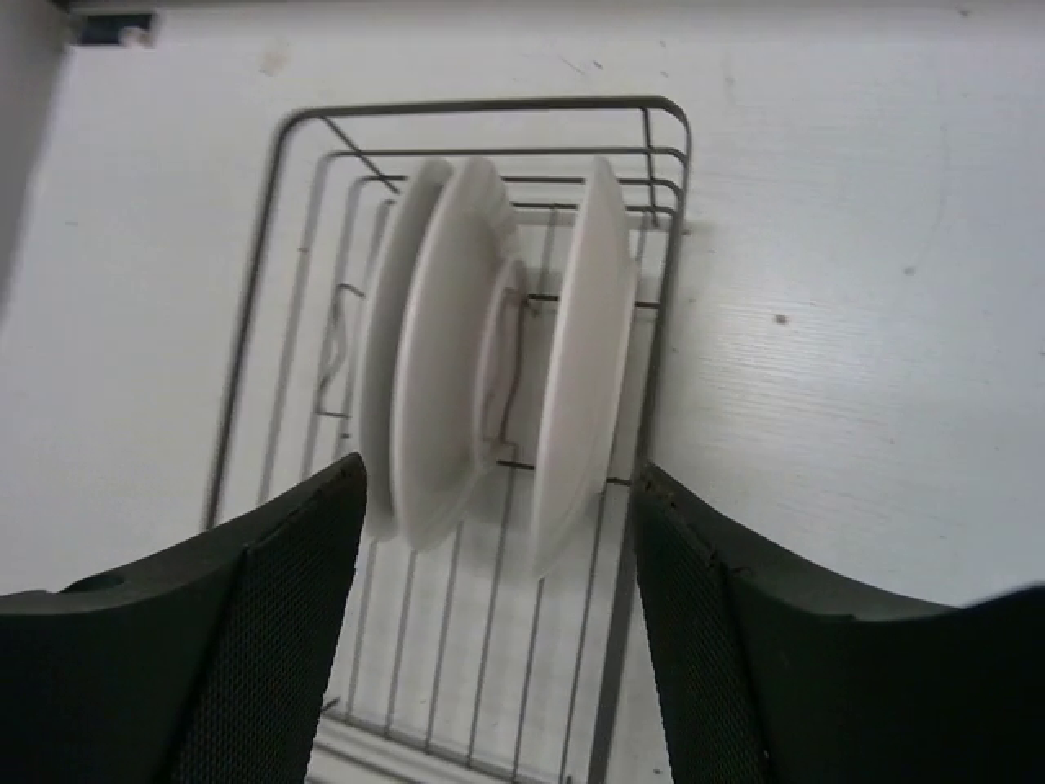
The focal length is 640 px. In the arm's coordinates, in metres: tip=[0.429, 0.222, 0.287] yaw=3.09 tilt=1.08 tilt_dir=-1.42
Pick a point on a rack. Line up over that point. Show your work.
Rack: pixel (480, 668)
Spot straight below the gripper: (663, 490)
Error right in the image ≈ -0.123 m
Error up in the image ≈ -0.118 m
Image right, in the arm's axes = (cos(yaw), sin(yaw)) = (cos(3.09), sin(3.09)) = (-0.999, 0.052)
Image up, in the arm's axes = (-sin(yaw), cos(yaw)) = (-0.052, -0.999)
Move = error right × image right + error up × image up = -0.123 × (-0.999, 0.052) + (-0.118) × (-0.052, -0.999) = (0.129, 0.111) m
Goal = tip + move = (0.429, 0.222) + (0.129, 0.111) = (0.558, 0.333) m
Length of the move = √(0.129² + 0.111²) = 0.170 m
Already lined up (within 0.02 m)? 0.170 ≥ 0.02, so no
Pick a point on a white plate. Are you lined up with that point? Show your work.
White plate: pixel (596, 302)
Spot straight below the gripper: (663, 490)
Error right in the image ≈ 0.002 m
Error up in the image ≈ 0.068 m
Image right, in the arm's axes = (cos(yaw), sin(yaw)) = (cos(3.09), sin(3.09)) = (-0.999, 0.052)
Image up, in the arm's axes = (-sin(yaw), cos(yaw)) = (-0.052, -0.999)
Move = error right × image right + error up × image up = 0.002 × (-0.999, 0.052) + 0.068 × (-0.052, -0.999) = (-0.006, -0.068) m
Goal = tip + move = (0.429, 0.222) + (-0.006, -0.068) = (0.423, 0.154) m
Length of the move = √((-0.006)² + (-0.068)²) = 0.068 m
Lined up (within 0.02 m)? 0.068 ≥ 0.02, so no
